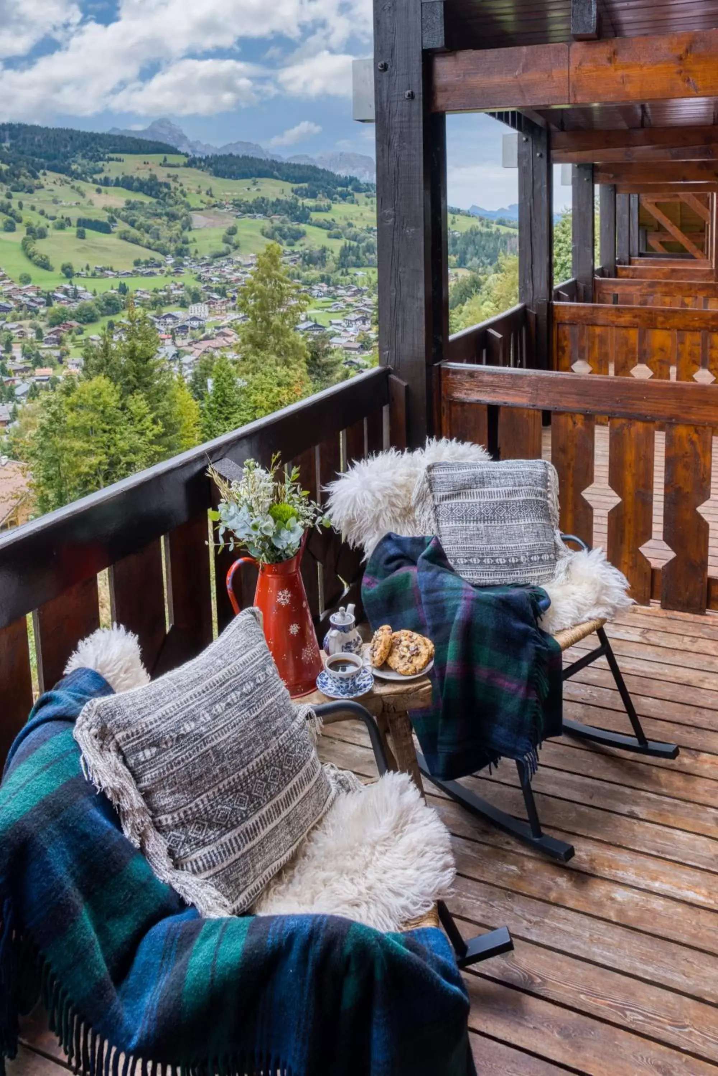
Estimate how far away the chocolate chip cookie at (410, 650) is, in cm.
179.7
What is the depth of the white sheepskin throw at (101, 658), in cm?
145.5
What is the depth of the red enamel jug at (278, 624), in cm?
179.4
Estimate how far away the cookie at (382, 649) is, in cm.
180.0
